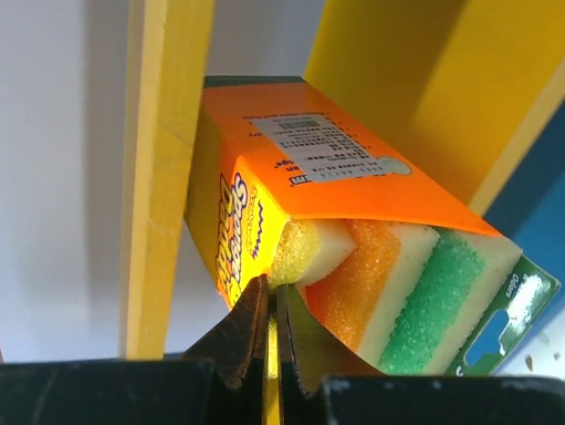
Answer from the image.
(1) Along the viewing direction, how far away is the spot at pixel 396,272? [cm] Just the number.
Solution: 14.0
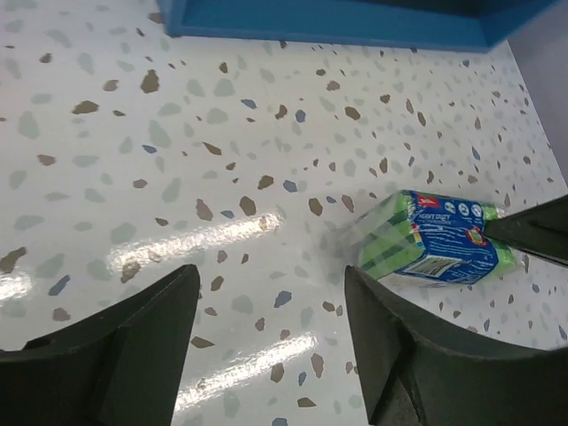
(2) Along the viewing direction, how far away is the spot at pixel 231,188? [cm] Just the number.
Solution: 31.1
